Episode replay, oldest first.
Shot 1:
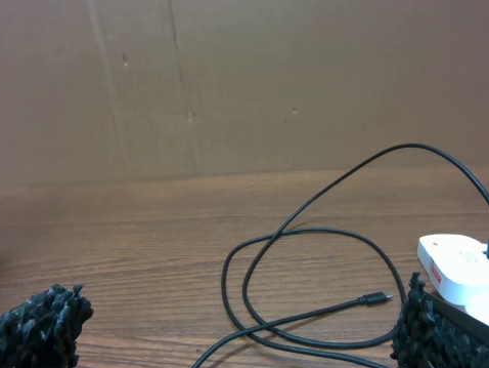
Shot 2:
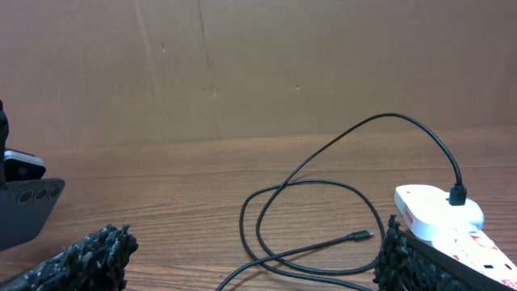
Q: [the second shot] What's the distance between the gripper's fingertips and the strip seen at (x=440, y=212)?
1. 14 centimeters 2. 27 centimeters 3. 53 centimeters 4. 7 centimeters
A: 2
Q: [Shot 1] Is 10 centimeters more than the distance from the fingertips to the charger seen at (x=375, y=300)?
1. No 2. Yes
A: 1
